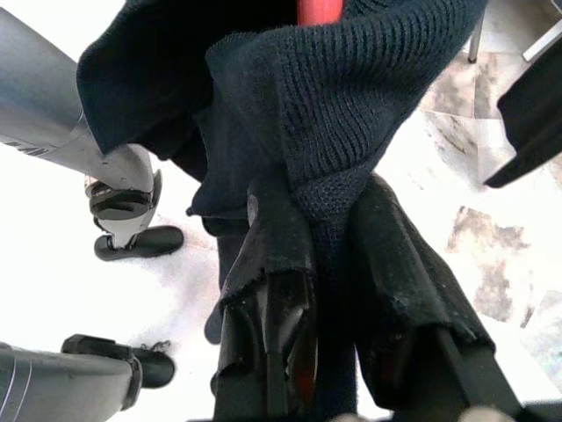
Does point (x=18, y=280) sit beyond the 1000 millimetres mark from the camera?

no

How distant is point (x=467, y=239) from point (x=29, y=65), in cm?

roughly 100.7 centimetres

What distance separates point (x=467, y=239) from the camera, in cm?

It's 95.9 centimetres away.

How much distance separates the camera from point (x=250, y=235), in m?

Point (x=250, y=235) sits about 0.064 metres away.

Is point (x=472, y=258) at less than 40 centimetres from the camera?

no

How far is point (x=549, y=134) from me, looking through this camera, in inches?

Roughly 32.1 inches from the viewpoint.

